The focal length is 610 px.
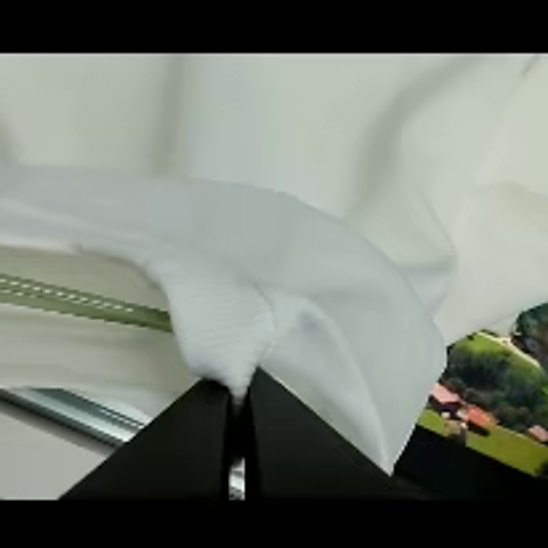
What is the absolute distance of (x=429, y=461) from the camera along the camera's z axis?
0.45 metres

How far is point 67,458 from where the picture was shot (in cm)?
43.8

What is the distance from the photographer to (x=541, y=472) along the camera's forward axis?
45.3 cm

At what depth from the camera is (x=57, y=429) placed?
0.43 metres

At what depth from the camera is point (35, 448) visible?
1.422 ft

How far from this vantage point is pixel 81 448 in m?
0.44

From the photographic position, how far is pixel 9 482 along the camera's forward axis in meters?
0.43

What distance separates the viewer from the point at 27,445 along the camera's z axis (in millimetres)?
433

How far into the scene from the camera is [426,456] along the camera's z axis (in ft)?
1.48
